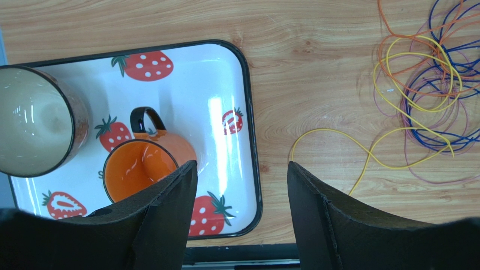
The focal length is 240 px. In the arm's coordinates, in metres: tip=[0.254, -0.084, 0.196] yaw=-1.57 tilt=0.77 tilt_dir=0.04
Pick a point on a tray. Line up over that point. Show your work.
Tray: pixel (197, 93)
Where the gripper would land: (249, 137)
Error right in the picture: about -0.071 m
Error up in the picture: about 0.059 m
Picture right, in the arm's axes = (cos(yaw), sin(yaw)) = (cos(-1.57), sin(-1.57)) = (0.001, -1.000)
Picture up, in the arm's axes = (-sin(yaw), cos(yaw)) = (1.000, 0.001)
Move = error right * picture right + error up * picture up = -0.071 * (0.001, -1.000) + 0.059 * (1.000, 0.001) = (0.059, 0.071) m
Goal = tip + move = (0.254, -0.084) + (0.059, 0.071) = (0.313, -0.013) m
Distance to move = sqrt(0.059^2 + 0.071^2) = 0.092 m
Already lined up (within 0.02 m)? 0.092 >= 0.02, so no
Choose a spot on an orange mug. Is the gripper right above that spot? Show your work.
Orange mug: pixel (144, 158)
Where the gripper would land: (249, 137)
Error right in the picture: about -0.145 m
Error up in the picture: about -0.030 m
Picture right, in the arm's axes = (cos(yaw), sin(yaw)) = (cos(-1.57), sin(-1.57)) = (0.001, -1.000)
Picture up, in the arm's axes = (-sin(yaw), cos(yaw)) = (1.000, 0.001)
Move = error right * picture right + error up * picture up = -0.145 * (0.001, -1.000) + (-0.030) * (1.000, 0.001) = (-0.030, 0.145) m
Goal = tip + move = (0.254, -0.084) + (-0.030, 0.145) = (0.224, 0.061) m
Distance to move = sqrt((-0.030)^2 + 0.145^2) = 0.148 m
Lined up (within 0.02 m)? 0.148 >= 0.02, so no
